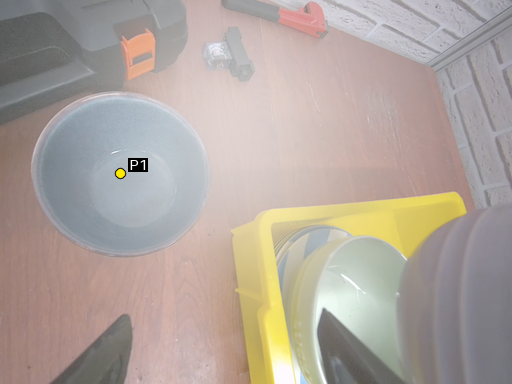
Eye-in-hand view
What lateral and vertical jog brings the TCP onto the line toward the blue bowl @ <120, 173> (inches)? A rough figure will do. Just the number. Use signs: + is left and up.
(+5, +0)
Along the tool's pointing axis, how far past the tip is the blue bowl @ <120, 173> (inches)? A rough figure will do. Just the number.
7
